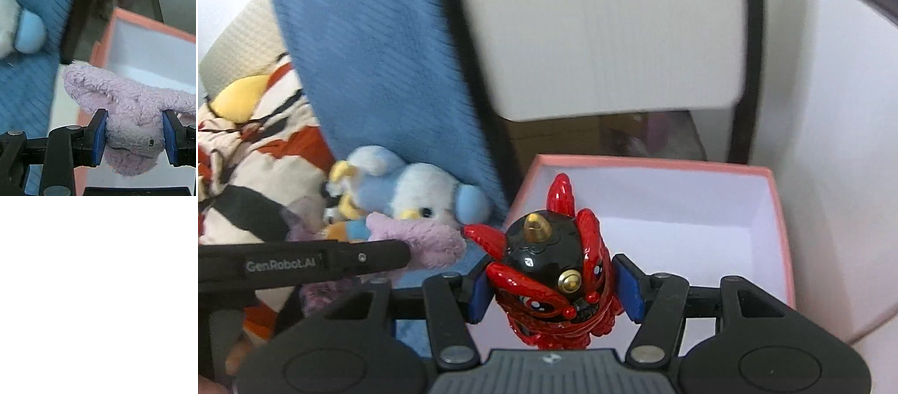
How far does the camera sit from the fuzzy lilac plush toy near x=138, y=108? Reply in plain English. Its depth is about 14.3 cm.
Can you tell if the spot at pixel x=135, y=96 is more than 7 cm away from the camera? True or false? true
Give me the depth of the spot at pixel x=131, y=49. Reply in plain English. 46.7 cm, roughly.
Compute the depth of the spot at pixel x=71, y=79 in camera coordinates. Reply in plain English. Close to 16.0 cm.
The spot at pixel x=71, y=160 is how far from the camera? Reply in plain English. Estimated at 8.5 cm.
